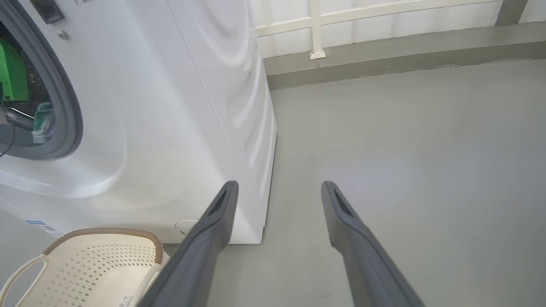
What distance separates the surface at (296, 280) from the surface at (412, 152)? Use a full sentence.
The distance from the surface at (296, 280) to the surface at (412, 152) is 413 millimeters.
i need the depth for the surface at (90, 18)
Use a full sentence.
In camera coordinates, the surface at (90, 18) has a depth of 151 millimeters.
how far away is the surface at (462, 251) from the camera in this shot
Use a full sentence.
The surface at (462, 251) appears at a camera distance of 348 millimeters.
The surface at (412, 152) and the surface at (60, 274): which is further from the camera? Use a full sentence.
Of the pair the surface at (412, 152) and the surface at (60, 274), the one farther out is the surface at (412, 152).
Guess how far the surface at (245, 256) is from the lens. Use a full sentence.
The estimated depth of the surface at (245, 256) from the camera is 425 millimeters.
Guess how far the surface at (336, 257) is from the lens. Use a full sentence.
Along the camera's viewing axis, the surface at (336, 257) is 388 millimeters out.
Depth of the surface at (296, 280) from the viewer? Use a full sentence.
From the viewpoint of this photo, the surface at (296, 280) is 376 millimeters away.
